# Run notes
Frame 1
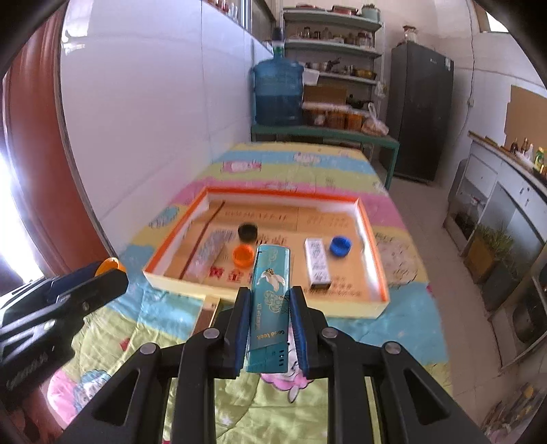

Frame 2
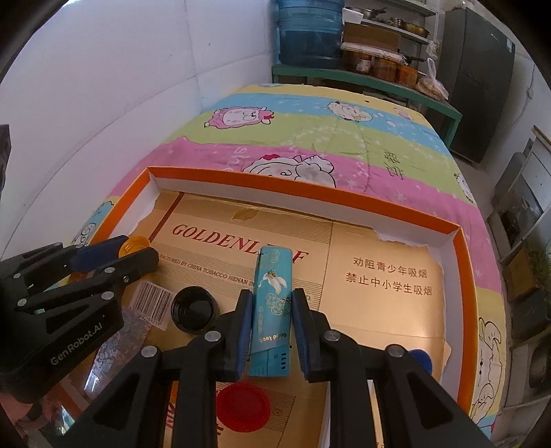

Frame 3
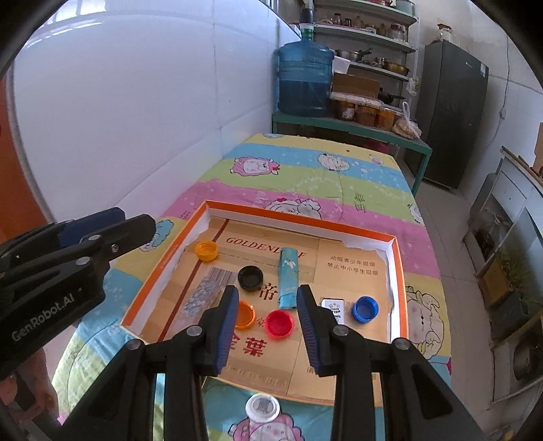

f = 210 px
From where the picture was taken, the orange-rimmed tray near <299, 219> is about 30.0 centimetres away.
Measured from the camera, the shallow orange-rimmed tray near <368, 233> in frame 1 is 29.7 centimetres away.
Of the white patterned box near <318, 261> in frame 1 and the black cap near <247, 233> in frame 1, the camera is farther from the black cap.
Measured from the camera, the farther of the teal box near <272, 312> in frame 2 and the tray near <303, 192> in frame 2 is the tray.
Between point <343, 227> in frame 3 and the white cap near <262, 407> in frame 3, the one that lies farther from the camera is point <343, 227> in frame 3.
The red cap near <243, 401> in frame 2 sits 9.1 centimetres from the camera.
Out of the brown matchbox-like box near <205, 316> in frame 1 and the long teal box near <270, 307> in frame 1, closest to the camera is the long teal box.
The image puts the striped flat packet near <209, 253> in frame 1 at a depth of 27.7 centimetres.
